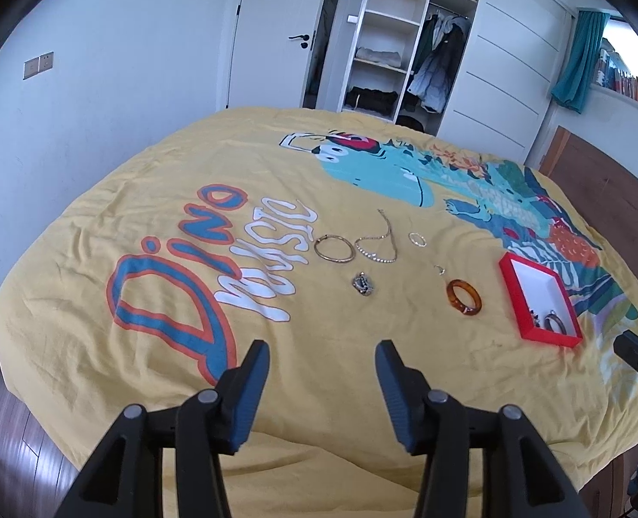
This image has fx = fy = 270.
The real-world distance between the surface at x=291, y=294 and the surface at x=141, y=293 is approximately 21.0 cm.
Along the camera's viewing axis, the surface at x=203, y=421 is 5.9 cm out.
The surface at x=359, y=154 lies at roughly 79.3 cm from the camera.
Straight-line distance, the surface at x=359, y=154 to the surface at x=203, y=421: 84.3 cm.
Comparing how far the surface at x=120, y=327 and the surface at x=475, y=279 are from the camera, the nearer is the surface at x=120, y=327.
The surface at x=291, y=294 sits 34.7 cm from the camera.
